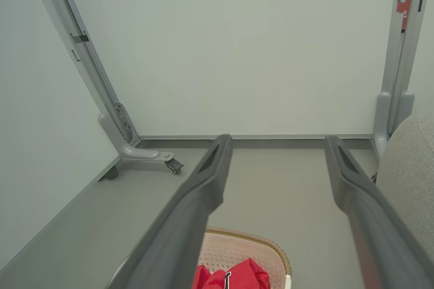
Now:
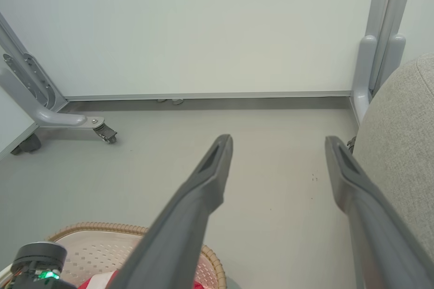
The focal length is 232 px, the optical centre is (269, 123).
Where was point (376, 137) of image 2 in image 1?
[391, 166]
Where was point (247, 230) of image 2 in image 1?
[293, 244]
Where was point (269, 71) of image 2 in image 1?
[305, 118]
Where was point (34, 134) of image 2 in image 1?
[115, 165]
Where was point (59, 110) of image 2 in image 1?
[135, 146]
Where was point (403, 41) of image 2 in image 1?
[412, 96]
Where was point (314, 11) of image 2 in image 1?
[341, 75]
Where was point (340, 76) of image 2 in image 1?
[362, 122]
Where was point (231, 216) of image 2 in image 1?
[278, 233]
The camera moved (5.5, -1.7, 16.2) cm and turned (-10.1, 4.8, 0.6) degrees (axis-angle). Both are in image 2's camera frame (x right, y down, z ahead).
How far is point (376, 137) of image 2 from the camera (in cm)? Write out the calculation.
Match in image 1: (391, 166)
Lens distortion: small
Corrected for the turn = (391, 166) rotated by (10.1, -4.8, -0.6) degrees = (366, 123)
Shift in y = 123 - 137 = -14 px
Pixels from centre = 123 - 123 = 0 px
Depth = (focal length * move down - pixels from centre * move ahead) / shift = (232 * (-1.7) - 0 * 16.2) / (-14) = (-394.4 - 0) / (-14) = -394.4 / (-14) = 28.2 cm
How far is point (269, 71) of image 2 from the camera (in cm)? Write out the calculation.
Match in image 1: (305, 118)
Lens distortion: small
Corrected for the turn = (305, 118) rotated by (10.1, -4.8, -0.6) degrees = (285, 76)
Shift in x = 285 - 269 = 16 px
Pixels from centre = 285 - 269 = 16 px
Depth = (focal length * move right - pixels from centre * move ahead) / shift = (232 * 5.5 - 16 * 16.2) / 16 = (1276 - 259.2) / 16 = 1016.8 / 16 = 63.5 cm
